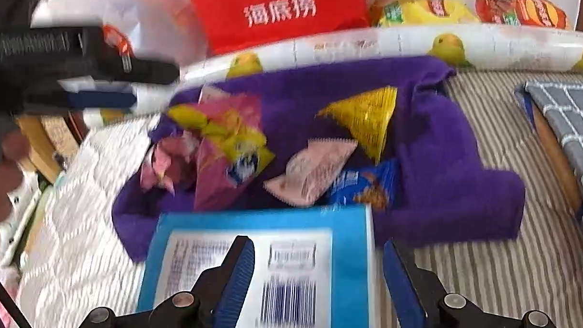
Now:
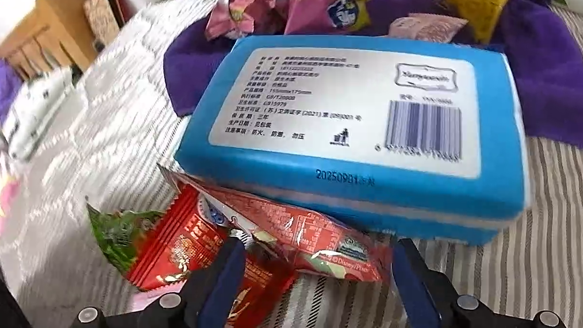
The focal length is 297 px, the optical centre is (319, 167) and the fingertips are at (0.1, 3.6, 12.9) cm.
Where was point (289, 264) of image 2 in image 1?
out of view
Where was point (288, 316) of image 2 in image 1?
out of view
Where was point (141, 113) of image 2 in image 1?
[104, 256]
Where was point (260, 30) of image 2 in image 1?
[179, 192]
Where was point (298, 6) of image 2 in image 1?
[201, 177]
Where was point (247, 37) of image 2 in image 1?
[166, 214]
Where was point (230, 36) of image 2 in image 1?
[160, 185]
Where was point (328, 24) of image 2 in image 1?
[229, 186]
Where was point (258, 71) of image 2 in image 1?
[175, 255]
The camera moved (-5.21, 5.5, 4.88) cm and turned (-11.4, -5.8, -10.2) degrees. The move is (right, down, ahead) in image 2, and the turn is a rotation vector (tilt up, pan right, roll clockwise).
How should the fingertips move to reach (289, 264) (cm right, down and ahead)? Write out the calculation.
In image 1: out of view, so can't triangulate
Estimated depth ≈ 12.9 cm
Right of the camera ≈ -1.4 cm
Down from the camera ≈ 4.4 cm
From the fingertips = (right, down, depth) - fingertips = (-1.4, 4.4, 12.9) - (0.1, 3.6, 12.9) = (-1.5, 0.8, 0.0) cm
Would closing now pinch that exact spot? yes
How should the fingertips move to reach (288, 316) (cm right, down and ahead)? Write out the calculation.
In image 1: out of view, so can't triangulate
Estimated depth ≈ 13.6 cm
Right of the camera ≈ -1.5 cm
Down from the camera ≈ 7.5 cm
From the fingertips = (right, down, depth) - fingertips = (-1.5, 7.5, 13.6) - (0.1, 3.6, 12.9) = (-1.6, 3.9, 0.7) cm
Would closing now pinch that exact spot? no
